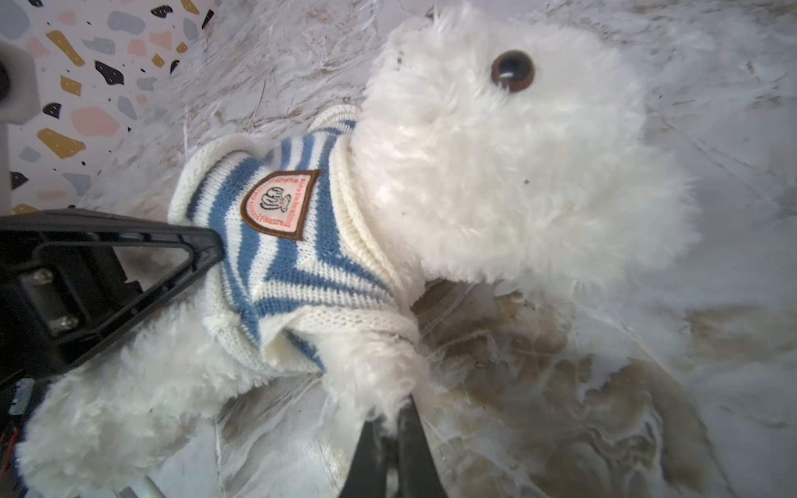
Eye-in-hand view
<question>In a coordinate system for this image where y increases upward, would the knit at x=289, y=291 get a higher y value than the teddy bear at x=488, y=173?
A. yes
B. no</question>
<answer>B.</answer>
<question>Suppose the teddy bear at x=488, y=173 gets carried past the knit at x=289, y=291 to its far side. Would it go left or right across the image?
A. left
B. right</question>
<answer>A.</answer>
<question>Cropping in from just one edge, from which edge, bottom or top, would the knit at x=289, y=291 survive longer than the teddy bear at x=488, y=173?
A. top
B. bottom</question>
<answer>A.</answer>
